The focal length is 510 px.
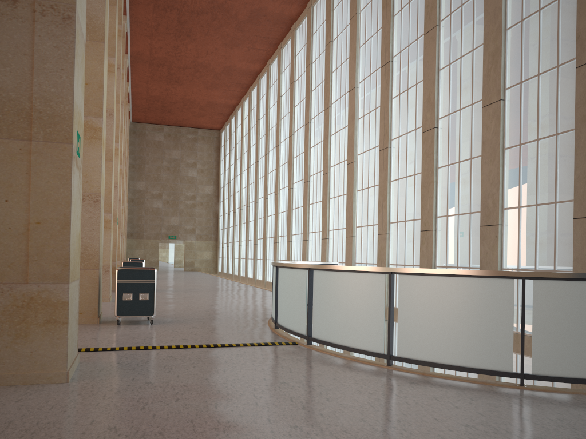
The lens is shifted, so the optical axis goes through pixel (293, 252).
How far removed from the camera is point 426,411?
251 inches

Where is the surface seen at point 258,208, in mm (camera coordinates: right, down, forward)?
(-2845, -3658, 42309)

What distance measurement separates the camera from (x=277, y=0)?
30.5m

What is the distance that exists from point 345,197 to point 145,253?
40172 mm

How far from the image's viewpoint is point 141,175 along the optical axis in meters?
59.5

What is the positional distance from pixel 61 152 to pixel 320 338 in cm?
599

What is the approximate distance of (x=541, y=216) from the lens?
42.1 feet

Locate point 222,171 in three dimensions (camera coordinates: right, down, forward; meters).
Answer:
(-8.34, -9.70, 60.25)

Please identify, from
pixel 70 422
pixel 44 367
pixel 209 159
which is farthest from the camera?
pixel 209 159

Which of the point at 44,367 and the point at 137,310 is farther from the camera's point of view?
the point at 137,310

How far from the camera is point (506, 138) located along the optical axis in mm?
14135

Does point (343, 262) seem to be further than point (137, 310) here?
Yes

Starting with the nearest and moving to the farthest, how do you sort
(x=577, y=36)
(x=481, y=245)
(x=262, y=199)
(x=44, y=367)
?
(x=44, y=367) < (x=577, y=36) < (x=481, y=245) < (x=262, y=199)

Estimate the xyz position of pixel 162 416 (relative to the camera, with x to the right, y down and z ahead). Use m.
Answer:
(-1.54, 1.93, 5.97)

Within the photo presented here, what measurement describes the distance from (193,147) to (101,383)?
56.6 metres

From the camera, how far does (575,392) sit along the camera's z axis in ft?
24.3

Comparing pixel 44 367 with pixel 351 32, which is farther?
pixel 351 32

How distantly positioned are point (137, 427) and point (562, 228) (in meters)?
10.8

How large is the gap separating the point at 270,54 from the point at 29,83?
33645 millimetres

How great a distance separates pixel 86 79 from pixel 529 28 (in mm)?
11901

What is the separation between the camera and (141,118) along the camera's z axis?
57.5 m

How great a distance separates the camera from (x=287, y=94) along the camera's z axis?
3494 cm

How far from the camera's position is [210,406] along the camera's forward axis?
21.1 feet
